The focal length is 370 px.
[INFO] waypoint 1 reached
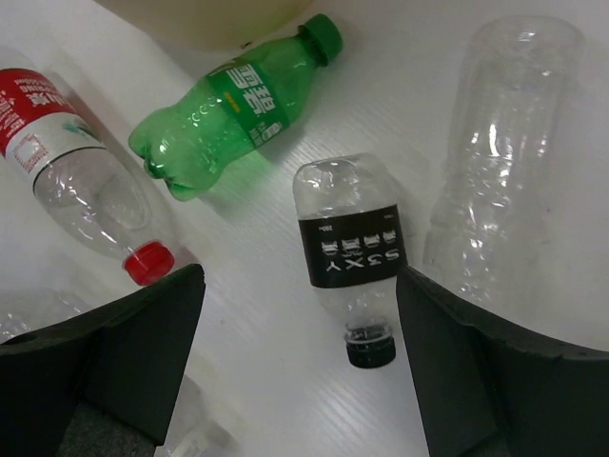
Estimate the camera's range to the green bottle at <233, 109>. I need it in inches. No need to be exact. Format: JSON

{"answer_in": 9}

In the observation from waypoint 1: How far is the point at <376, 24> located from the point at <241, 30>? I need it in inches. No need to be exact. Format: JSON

{"answer_in": 4}

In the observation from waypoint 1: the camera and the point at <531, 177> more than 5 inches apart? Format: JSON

{"answer": true}

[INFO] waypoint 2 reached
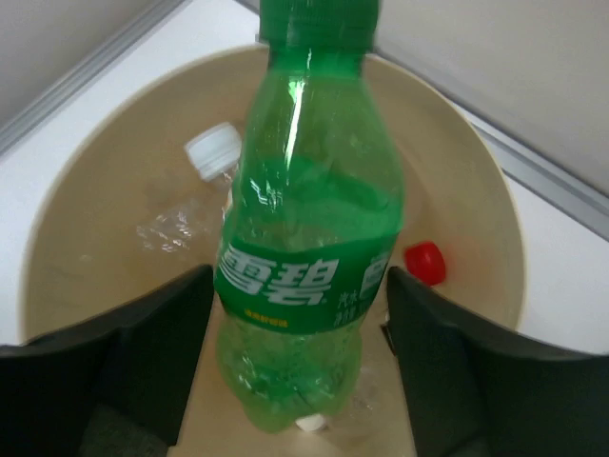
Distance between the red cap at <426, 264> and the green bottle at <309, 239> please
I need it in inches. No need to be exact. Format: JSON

{"answer_in": 6}

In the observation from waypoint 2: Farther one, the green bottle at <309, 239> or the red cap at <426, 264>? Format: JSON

{"answer": "red cap"}

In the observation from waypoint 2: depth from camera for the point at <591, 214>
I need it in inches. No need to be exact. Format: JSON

{"answer_in": 15}

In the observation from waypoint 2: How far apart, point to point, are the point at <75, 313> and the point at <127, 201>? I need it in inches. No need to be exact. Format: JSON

{"answer_in": 3}

